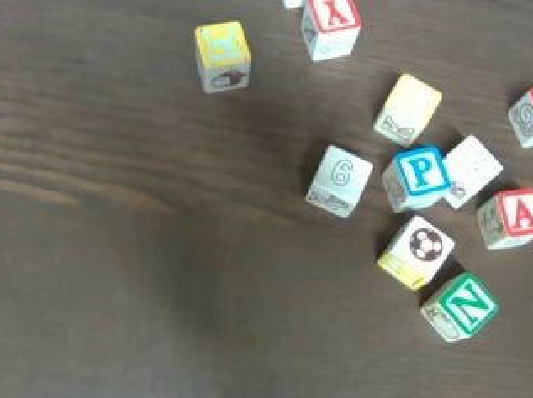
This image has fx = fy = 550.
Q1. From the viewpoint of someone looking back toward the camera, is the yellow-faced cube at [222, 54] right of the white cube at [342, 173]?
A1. yes

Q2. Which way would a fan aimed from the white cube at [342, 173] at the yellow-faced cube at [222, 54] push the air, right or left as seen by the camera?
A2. left

